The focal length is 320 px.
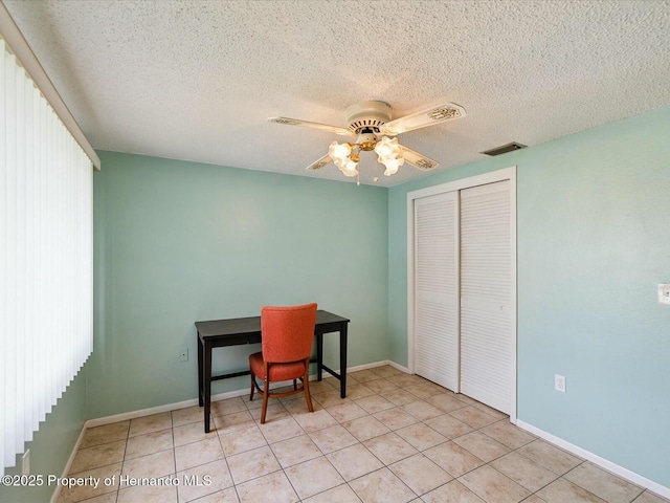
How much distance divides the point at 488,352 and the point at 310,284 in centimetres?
191

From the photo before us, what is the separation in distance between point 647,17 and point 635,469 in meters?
2.47

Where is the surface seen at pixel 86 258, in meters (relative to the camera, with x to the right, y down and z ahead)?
(-1.80, 0.05, 2.29)

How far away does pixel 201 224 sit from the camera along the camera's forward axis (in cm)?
302

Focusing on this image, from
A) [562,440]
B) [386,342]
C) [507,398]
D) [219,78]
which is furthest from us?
[386,342]

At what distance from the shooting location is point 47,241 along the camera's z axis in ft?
5.12

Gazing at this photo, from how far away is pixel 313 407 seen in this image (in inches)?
116

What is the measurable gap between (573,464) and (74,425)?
3.46 m

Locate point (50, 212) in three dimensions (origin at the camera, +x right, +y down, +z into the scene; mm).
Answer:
(-1440, -199, 1604)

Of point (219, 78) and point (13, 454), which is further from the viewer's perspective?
point (219, 78)

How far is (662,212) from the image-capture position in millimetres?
1885

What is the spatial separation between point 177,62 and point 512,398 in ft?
10.8

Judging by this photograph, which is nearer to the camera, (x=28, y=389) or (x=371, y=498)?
(x=28, y=389)

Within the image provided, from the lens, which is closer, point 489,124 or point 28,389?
point 28,389

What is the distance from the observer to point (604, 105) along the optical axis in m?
1.84

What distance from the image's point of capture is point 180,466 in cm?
211

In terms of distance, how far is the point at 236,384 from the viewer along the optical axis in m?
3.16

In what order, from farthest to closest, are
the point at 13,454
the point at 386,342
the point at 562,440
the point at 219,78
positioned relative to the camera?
1. the point at 386,342
2. the point at 562,440
3. the point at 219,78
4. the point at 13,454

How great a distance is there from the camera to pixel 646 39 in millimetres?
1268

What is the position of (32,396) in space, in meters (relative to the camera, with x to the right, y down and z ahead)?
(-1.30, 0.62, 1.36)

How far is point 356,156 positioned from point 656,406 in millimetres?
2336

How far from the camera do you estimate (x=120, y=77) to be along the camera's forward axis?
156 cm

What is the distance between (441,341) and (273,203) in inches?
91.7
